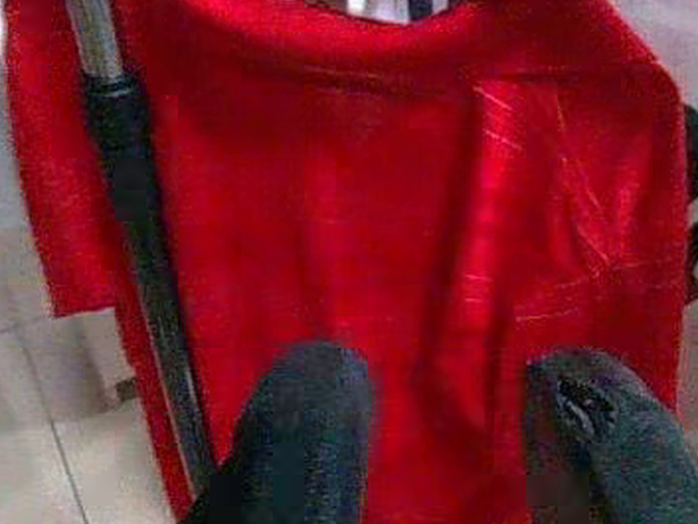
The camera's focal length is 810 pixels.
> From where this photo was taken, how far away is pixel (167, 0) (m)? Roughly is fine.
0.38 m
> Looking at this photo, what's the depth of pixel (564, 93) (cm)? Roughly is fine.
37 cm
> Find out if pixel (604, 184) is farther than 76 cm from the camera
no
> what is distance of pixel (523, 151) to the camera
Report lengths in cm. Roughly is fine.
39 cm
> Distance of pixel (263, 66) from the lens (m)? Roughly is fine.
0.39 m
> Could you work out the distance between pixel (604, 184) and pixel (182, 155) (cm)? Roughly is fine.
21 cm
